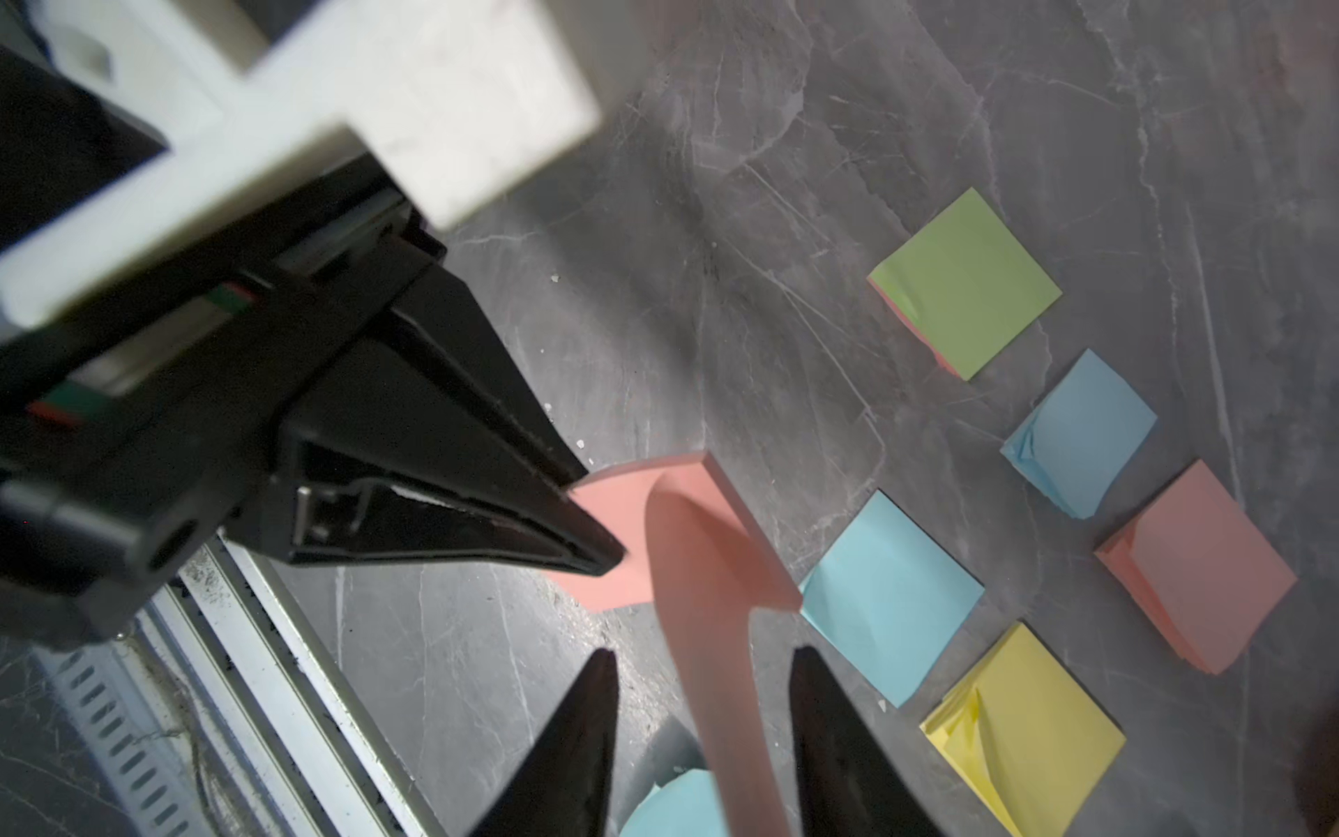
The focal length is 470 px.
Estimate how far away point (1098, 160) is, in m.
0.268
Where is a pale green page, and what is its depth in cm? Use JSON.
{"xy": [964, 283], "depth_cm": 26.0}
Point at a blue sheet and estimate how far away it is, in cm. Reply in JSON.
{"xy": [890, 597], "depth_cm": 25.7}
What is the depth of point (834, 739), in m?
0.070
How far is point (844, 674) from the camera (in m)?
0.258
